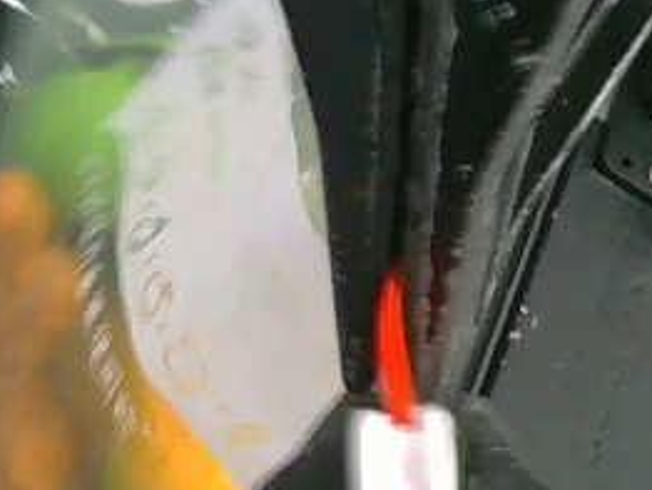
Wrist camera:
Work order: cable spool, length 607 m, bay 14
Question: In three-dimensional space, how far apart are the spot at pixel [401, 483] and the point at [80, 1]? No need to be exact.
Answer: approx. 383 millimeters

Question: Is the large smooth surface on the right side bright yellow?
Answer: No, it's dark grey

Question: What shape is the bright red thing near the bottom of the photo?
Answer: Thin and narrow, tapering upward

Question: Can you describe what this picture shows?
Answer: A blurry close-up shows a pale panel with faint markings beside green and orange shapes on the left, black strips in the middle with a red piece and a white block below, and a dark grey surface on the right.

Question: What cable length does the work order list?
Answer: The work order lists a cable length of 607 m.

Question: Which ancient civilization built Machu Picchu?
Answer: Machu Picchu was built by the Inca.

Question: What is the depth value of the spot at pixel [401, 483]? No need to be exact.
Answer: approx. 102 millimeters

